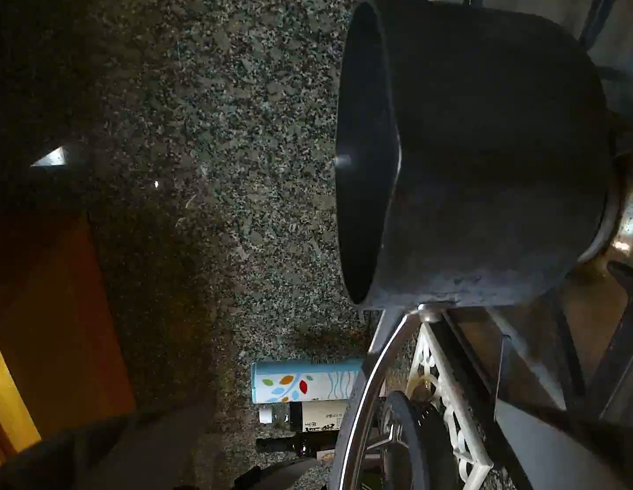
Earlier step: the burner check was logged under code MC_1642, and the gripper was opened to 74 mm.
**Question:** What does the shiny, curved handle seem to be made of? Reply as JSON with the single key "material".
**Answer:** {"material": "metal"}

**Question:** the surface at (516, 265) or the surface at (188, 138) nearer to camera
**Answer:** the surface at (516, 265)

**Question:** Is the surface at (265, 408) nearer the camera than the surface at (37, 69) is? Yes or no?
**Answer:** no

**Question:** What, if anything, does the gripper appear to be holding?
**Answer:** Nothing, it seems

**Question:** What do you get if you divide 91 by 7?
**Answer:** Dividing 91 by 7 gives 13.

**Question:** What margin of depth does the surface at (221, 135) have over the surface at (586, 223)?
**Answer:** about 18.1 inches

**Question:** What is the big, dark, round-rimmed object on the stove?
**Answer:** A cooking pot

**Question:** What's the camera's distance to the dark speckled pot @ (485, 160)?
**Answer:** about 5.8 inches

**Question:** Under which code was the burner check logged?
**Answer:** The burner check was logged under code MC_1642.

